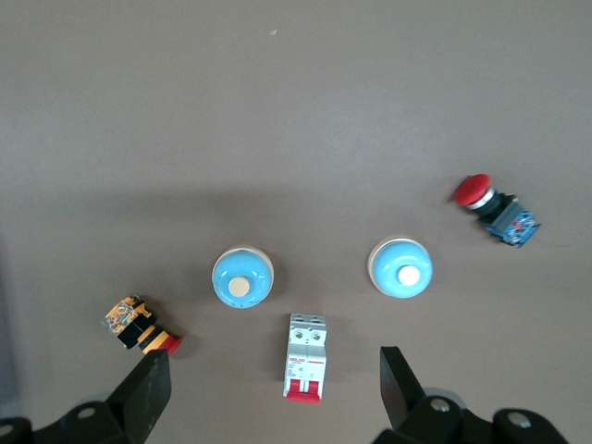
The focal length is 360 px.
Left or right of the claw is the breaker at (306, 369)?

right

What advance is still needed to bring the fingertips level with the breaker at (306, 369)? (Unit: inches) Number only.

6.3

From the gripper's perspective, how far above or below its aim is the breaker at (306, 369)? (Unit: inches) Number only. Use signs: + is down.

+3.8

